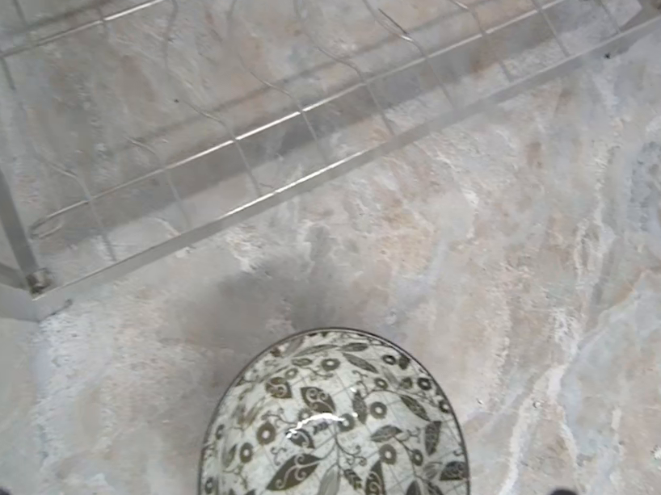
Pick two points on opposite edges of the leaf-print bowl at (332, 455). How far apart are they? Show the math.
Actual size ≈ 11.8 cm
Edges: (199, 487), (469, 487)
Size in pixels = 469 - 199 = 270 px
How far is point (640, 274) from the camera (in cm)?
32.9
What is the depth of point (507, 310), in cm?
31.5
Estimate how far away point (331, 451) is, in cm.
28.3
